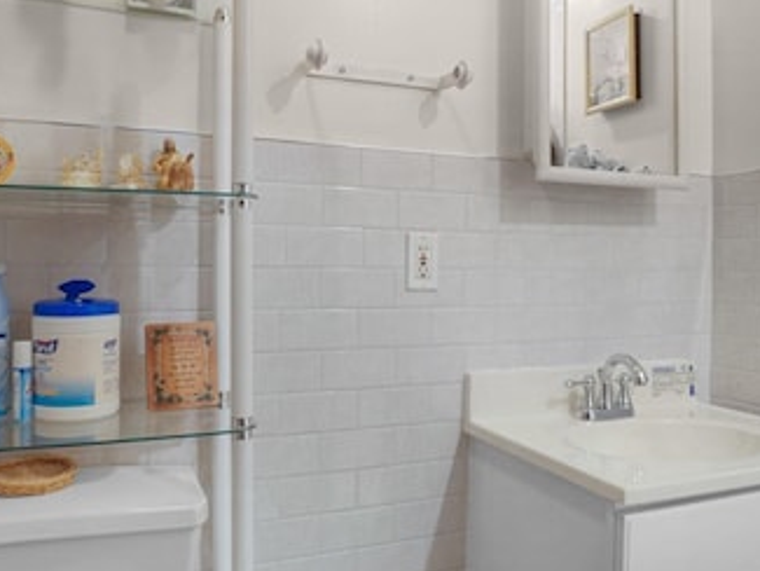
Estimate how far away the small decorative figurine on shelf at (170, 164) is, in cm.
108.2
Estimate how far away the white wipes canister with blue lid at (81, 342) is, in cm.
100.2
